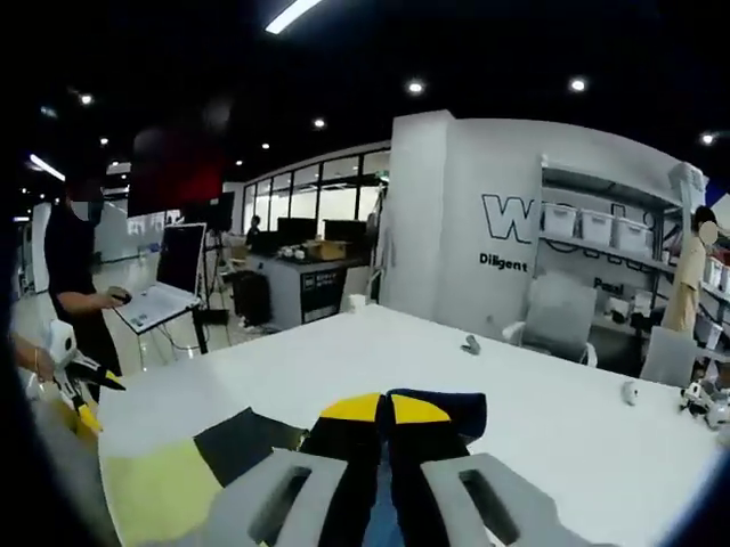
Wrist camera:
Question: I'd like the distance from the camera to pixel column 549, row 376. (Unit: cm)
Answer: I'd say 48.0 centimetres.

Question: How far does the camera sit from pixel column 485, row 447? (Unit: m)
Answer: Depth: 0.327 metres.

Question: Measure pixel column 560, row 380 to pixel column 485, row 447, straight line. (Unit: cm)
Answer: ~31.7 centimetres

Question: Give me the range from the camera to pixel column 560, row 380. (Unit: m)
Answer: Pixel column 560, row 380 sits about 0.453 metres away.

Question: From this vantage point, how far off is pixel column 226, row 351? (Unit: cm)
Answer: 69.8 centimetres.

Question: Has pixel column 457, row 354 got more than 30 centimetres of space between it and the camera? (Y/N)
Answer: Y.

